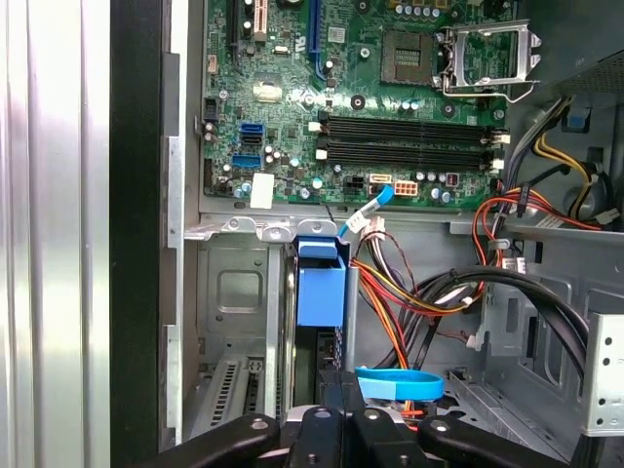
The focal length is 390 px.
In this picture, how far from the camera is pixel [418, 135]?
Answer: 30.6 centimeters
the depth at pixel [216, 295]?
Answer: 32.2 centimeters
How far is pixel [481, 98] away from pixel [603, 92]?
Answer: 8.9 centimeters
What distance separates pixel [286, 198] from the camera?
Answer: 30.9 centimeters
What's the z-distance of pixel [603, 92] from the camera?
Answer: 29.4 centimeters
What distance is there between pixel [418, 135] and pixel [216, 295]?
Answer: 21.0 centimeters
